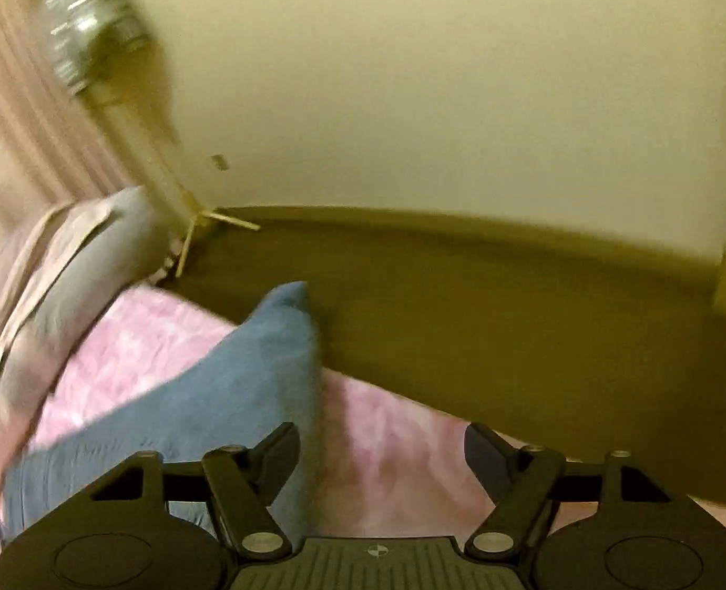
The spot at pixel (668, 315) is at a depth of 77cm.
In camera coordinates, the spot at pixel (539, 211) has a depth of 102cm.
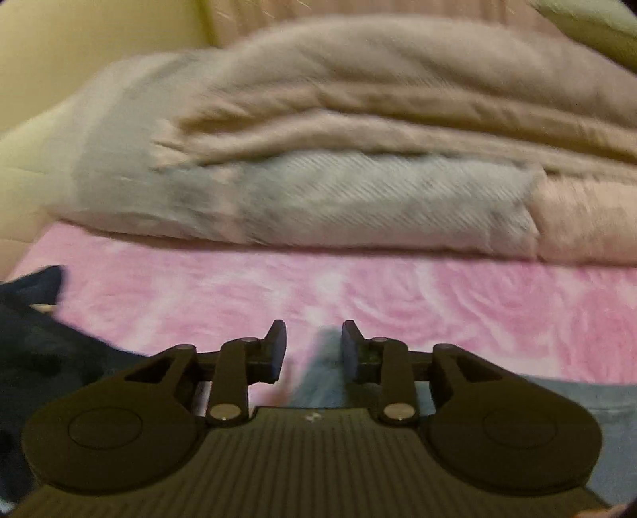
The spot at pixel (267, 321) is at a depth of 22cm.
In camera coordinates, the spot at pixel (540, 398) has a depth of 5cm.
